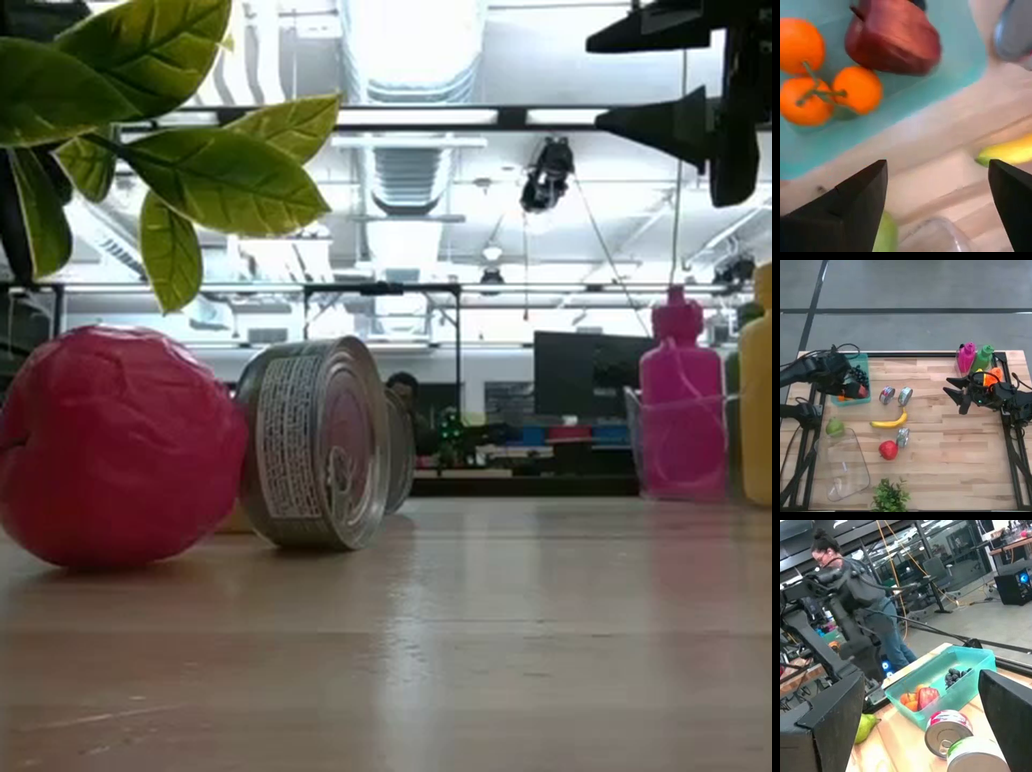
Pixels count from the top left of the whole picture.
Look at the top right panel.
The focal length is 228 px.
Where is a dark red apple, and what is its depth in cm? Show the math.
Position in the image: (893, 38)
Endpoints: (845, 37), (939, 37)
Size in pixels = 939 − 845 = 94 px
Real size ≈ 7.5 cm
Depth = focal length × real size ÷ size in pixels = 228 × 7.5 ÷ 94 = 18.2 cm
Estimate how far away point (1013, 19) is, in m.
0.23
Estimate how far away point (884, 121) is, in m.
0.24
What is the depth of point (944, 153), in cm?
27.4
